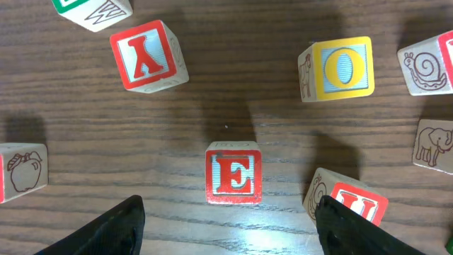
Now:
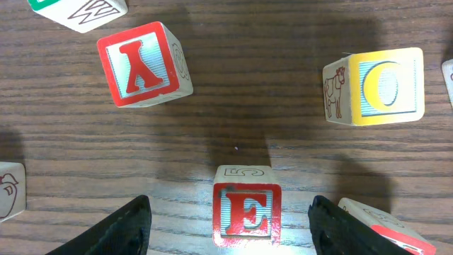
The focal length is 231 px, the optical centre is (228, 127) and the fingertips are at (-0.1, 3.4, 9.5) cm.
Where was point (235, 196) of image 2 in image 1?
[224, 160]
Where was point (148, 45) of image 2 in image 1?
[151, 39]
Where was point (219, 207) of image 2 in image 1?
[211, 171]
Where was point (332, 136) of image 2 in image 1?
[307, 115]
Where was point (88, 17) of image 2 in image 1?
[101, 18]
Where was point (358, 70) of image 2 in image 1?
[320, 55]
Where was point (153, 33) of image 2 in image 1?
[155, 29]
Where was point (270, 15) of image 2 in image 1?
[252, 14]
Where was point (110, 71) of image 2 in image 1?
[121, 60]
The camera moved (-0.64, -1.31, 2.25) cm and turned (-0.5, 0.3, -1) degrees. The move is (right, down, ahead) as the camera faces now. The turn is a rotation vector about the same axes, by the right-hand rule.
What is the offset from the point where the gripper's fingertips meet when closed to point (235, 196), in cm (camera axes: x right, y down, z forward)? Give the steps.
Match in image 1: (224, 160)
Lens distortion: small
With the camera's turn undone = (224, 160) rotated by (0.5, -0.3, 1) degrees = (222, 158)
Shift in y = 158 − 196 = -38 px
Pixels from centre = 158 − 127 = 31 px
Depth = (focal length × move down − pixels from centre × move ahead) ÷ shift = (231 × (-1.31) − 31 × 2.25) ÷ (-38) = (-302.61 − 69.75) ÷ (-38) = -372.36 ÷ (-38) = 9.8 cm
Right of the camera = (x − centre x) × depth ÷ focal length = (235 − 228) × 9.8 ÷ 231 = 0.3 cm
Down from the camera = (y − centre y) × depth ÷ focal length = (196 − 127) × 9.8 ÷ 231 = 2.9 cm
From the fingertips = (right, down, depth) − fingertips = (0.3, 2.9, 9.8) − (-0.1, 3.4, 9.5) = (0.4, -0.5, 0.3) cm
Between the fingers? yes
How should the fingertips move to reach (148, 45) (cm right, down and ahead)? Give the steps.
Match in image 1: (151, 39)
Lens distortion: small
With the camera's turn undone = (151, 39) rotated by (0.5, -0.3, 1) degrees = (151, 35)
Shift in y = 35 − 45 = -10 px
Pixels from centre = 35 − 127 = -92 px
Depth = (focal length × move down − pixels from centre × move ahead) ÷ shift = (231 × (-1.31) − (-92) × 2.25) ÷ (-10) = (-302.61 − (-207)) ÷ (-10) = -95.61 ÷ (-10) = 9.6 cm
Right of the camera = (x − centre x) × depth ÷ focal length = (148 − 228) × 9.6 ÷ 231 = -3.3 cm
Down from the camera = (y − centre y) × depth ÷ focal length = (45 − 127) × 9.6 ÷ 231 = -3.4 cm
From the fingertips = (right, down, depth) − fingertips = (-3.3, -3.4, 9.6) − (-0.1, 3.4, 9.5) = (-3.2, -6.8, 0.1) cm
Between the fingers? no
